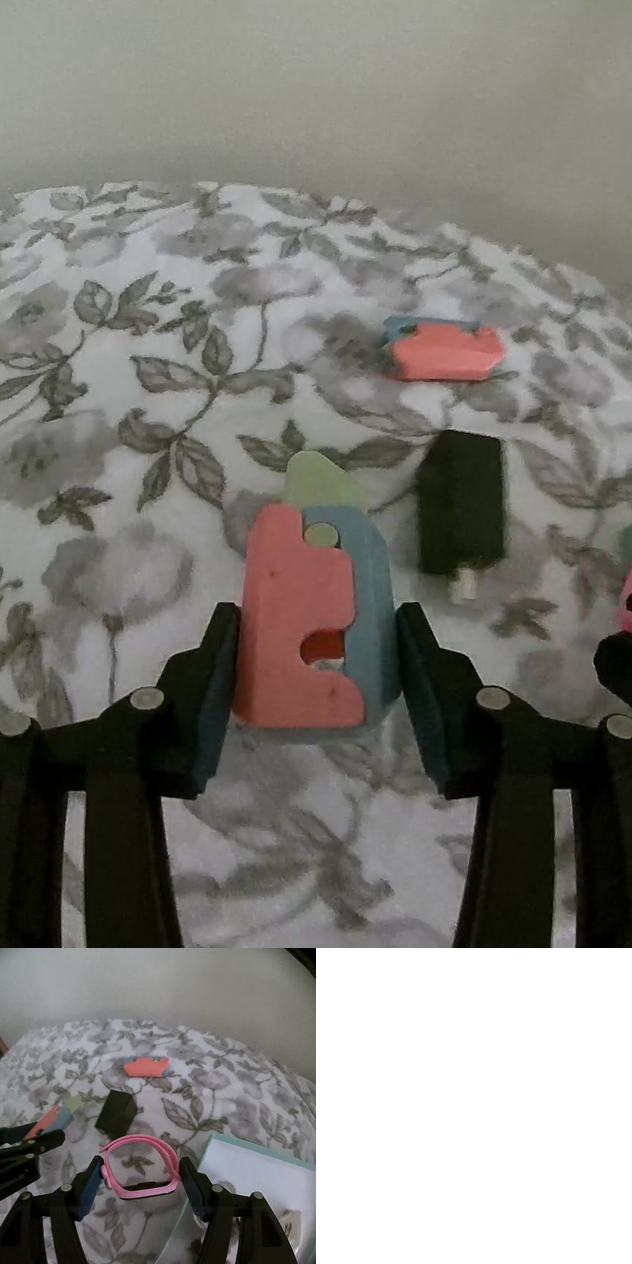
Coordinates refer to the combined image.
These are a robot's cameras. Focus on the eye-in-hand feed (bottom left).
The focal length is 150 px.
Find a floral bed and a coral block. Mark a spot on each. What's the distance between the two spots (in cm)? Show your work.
Floral bed: at (221, 1093), depth ≈ 20.1 cm
Coral block: at (148, 1067), depth ≈ 22.1 cm
Offset across the image ≈ 11.9 cm
Depth offset = 22.1 - 20.1 = 2.0 cm
Straight-line distance = √(offset across the image² + depth offset²) = √(11.9² + 2.0²) = 12.1 cm
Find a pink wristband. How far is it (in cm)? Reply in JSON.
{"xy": [140, 1166], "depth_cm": 17.2}
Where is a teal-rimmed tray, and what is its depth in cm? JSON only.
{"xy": [265, 1152], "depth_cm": 13.2}
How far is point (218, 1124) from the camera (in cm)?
18.1
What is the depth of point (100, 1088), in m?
0.24
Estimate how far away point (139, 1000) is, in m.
0.31
